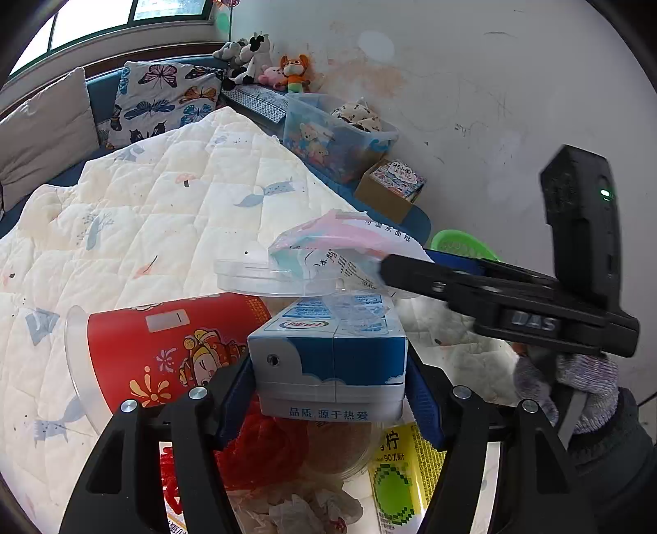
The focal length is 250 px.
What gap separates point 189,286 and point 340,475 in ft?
0.59

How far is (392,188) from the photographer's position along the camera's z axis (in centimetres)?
89.5

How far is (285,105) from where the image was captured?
3.076 feet

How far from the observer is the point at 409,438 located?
0.12 metres

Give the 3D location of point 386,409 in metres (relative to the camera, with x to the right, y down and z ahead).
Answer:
(0.024, 0.052, 0.090)

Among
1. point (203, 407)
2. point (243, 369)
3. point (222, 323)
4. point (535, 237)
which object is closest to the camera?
point (203, 407)

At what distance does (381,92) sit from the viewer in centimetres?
85.8

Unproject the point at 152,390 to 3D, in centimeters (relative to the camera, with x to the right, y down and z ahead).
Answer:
(-7.8, 4.9, 8.5)

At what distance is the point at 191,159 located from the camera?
28.0 cm

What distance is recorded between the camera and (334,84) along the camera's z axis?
0.95 meters

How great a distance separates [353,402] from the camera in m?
0.09

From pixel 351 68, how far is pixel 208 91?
738 millimetres

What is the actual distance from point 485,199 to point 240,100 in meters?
1.28

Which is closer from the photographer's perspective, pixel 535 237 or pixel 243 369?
pixel 243 369

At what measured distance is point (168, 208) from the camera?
22.8cm

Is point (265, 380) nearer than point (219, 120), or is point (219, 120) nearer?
point (265, 380)

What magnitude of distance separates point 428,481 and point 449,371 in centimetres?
13.5

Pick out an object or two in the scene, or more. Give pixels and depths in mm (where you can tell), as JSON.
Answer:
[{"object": "yellow-labelled bottle", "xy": [394, 473], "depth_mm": 118}, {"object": "red net", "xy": [263, 452]}, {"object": "red paper cup", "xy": [164, 349], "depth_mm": 95}, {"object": "clear lid", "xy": [263, 279]}]
